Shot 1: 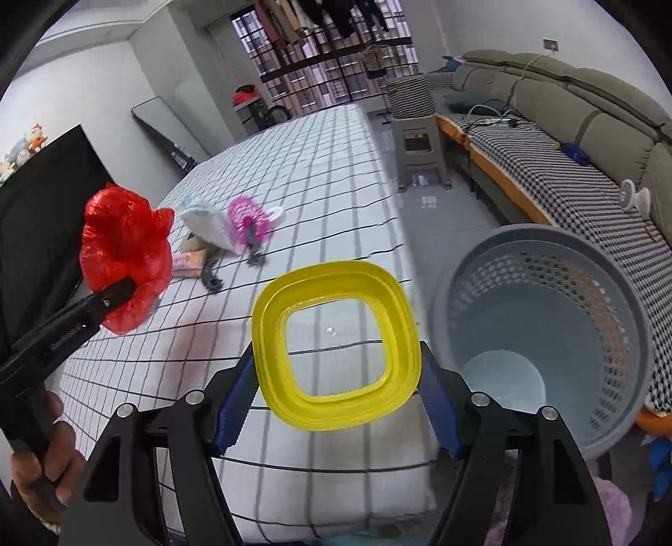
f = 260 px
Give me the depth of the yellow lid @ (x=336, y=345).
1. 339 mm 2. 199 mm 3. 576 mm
2

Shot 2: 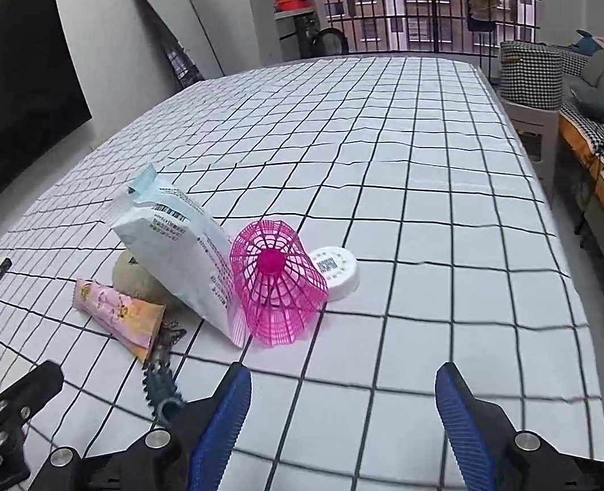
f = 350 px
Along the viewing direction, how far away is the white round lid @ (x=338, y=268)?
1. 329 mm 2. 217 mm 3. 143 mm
2

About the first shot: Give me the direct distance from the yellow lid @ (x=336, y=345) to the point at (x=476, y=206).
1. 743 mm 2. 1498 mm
2

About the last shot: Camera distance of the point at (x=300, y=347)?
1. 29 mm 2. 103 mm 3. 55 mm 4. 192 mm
4

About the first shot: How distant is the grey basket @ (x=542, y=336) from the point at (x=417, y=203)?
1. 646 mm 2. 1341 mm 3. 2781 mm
2

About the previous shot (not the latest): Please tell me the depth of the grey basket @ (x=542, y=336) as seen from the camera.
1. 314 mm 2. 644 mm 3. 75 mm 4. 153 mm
1

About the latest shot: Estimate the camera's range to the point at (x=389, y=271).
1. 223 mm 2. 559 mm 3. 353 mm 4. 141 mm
1

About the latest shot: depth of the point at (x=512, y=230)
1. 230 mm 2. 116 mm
1

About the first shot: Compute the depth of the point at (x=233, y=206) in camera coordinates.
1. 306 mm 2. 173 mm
1

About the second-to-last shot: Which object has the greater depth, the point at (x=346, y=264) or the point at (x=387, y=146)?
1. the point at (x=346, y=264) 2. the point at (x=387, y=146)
2

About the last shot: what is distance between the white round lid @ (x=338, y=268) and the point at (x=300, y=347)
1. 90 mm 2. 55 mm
2

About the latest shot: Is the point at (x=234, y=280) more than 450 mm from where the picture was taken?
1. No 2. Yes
1

